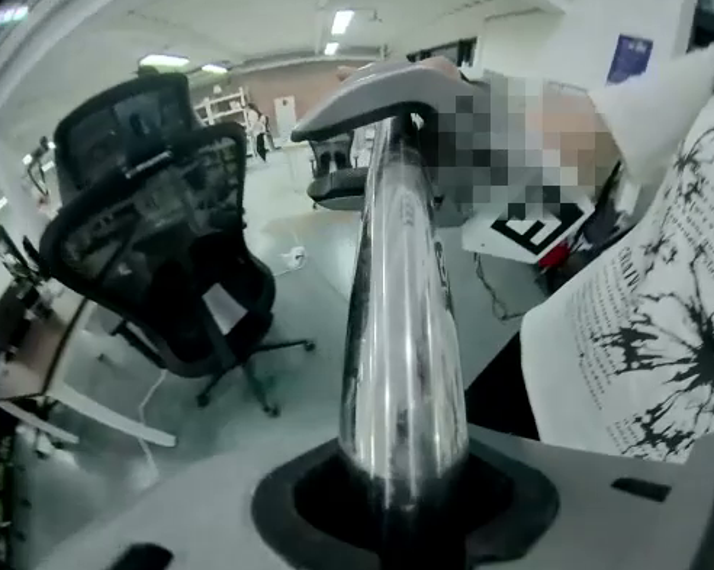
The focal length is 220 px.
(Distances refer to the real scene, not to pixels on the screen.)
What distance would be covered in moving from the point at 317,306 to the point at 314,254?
22.83 inches

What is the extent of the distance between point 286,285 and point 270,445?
1069 mm

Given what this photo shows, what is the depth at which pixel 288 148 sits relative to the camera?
3319 mm

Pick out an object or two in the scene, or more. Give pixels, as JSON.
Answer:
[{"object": "black office chair", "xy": [169, 251]}, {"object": "shiny metal tube", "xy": [399, 324]}]

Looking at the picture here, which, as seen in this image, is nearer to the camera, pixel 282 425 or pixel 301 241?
pixel 282 425

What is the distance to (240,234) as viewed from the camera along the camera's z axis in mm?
718

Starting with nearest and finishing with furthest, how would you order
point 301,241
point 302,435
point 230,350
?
point 230,350 < point 302,435 < point 301,241

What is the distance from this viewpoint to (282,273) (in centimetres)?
172.6

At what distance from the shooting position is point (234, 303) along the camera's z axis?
734 millimetres

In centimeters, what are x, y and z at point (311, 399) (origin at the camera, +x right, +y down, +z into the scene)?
(-24.9, 57.4, 103.3)

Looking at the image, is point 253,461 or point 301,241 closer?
point 253,461

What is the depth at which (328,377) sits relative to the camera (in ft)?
3.66

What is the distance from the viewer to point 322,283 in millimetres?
1632

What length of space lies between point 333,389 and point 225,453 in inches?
25.27

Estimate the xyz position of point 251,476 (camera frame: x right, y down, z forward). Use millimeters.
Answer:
(-530, 848, 766)

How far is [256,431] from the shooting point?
36.18 inches

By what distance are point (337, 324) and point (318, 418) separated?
1.886 ft

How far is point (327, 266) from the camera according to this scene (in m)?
1.78
